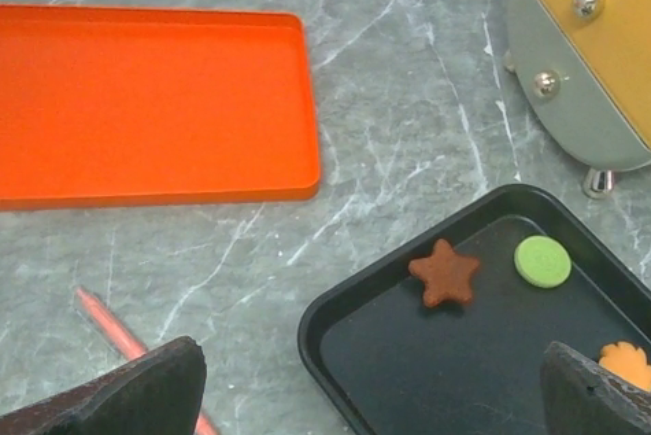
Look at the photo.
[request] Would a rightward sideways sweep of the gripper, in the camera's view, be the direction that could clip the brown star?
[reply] yes
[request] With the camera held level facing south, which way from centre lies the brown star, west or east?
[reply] west
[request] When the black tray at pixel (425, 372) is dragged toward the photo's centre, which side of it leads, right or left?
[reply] left
